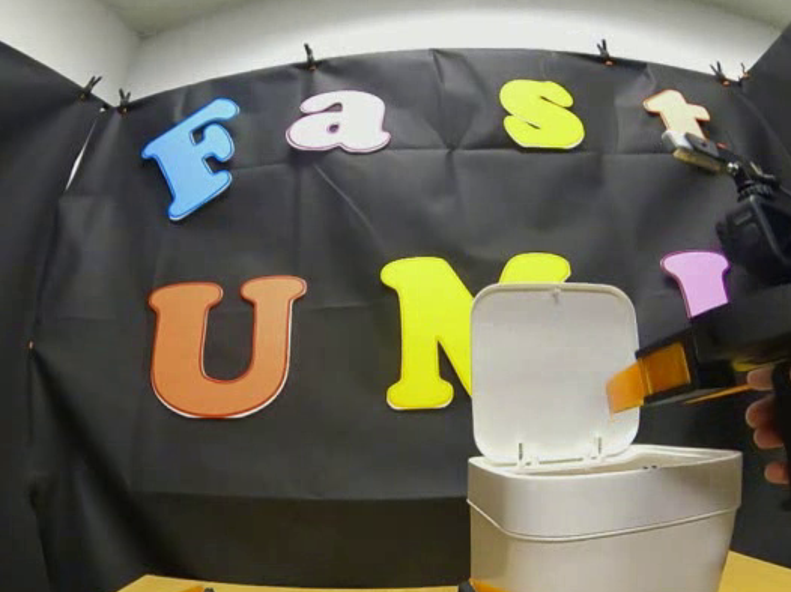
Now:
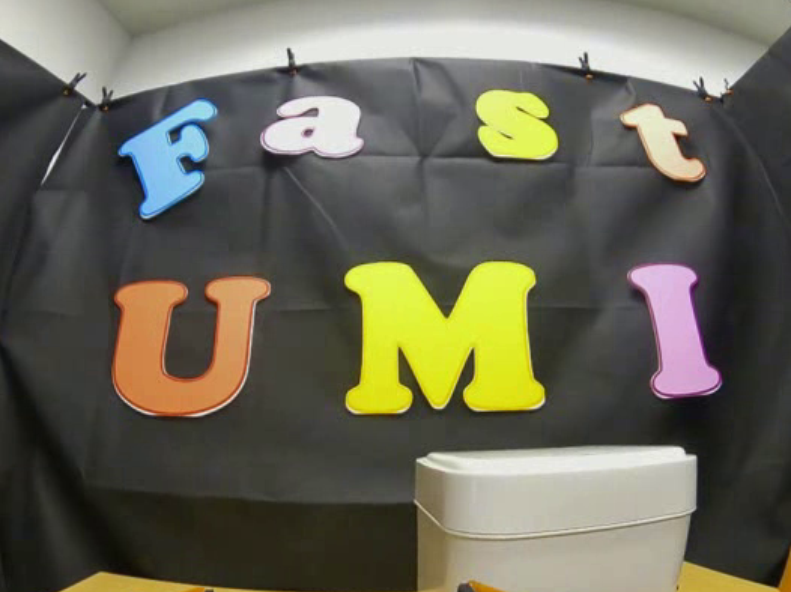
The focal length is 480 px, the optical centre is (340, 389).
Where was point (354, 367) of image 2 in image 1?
[394, 363]
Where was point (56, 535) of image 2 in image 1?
[101, 541]
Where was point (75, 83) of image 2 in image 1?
[91, 86]
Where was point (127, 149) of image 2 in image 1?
[150, 151]
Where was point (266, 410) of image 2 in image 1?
[308, 409]
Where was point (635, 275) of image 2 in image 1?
[668, 263]
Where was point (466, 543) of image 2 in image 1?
[519, 543]
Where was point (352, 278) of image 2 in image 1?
[388, 274]
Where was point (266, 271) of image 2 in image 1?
[301, 269]
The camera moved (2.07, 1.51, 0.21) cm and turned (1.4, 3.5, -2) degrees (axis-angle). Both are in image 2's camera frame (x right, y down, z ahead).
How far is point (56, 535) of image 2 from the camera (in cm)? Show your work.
Match in image 1: (101, 541)
Lens distortion: too large to triangulate
Depth by eye ~ 76.2 cm
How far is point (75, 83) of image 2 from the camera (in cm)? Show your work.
Match in image 1: (91, 86)
Lens distortion: too large to triangulate
Depth by eye ~ 82.0 cm
